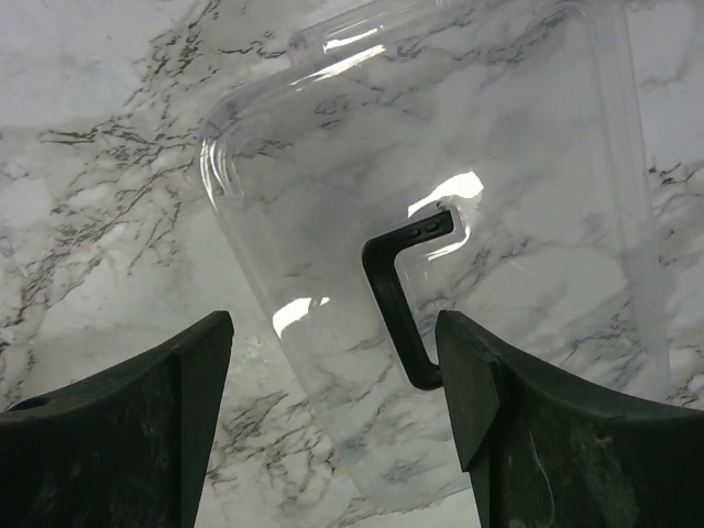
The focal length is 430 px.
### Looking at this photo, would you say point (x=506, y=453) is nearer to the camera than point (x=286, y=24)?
Yes

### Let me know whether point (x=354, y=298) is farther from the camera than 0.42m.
No

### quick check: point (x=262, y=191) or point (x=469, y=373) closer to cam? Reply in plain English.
In the comparison between point (x=262, y=191) and point (x=469, y=373), the closer to the camera is point (x=469, y=373).

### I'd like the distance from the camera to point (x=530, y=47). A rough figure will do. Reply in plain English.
The estimated depth of point (x=530, y=47) from the camera is 0.17m.

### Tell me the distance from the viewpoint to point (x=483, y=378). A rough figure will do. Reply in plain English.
From the viewpoint of this photo, point (x=483, y=378) is 0.10m away.

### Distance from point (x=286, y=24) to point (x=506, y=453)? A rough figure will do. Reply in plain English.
A string stretched from point (x=506, y=453) to point (x=286, y=24) would measure 0.16m.

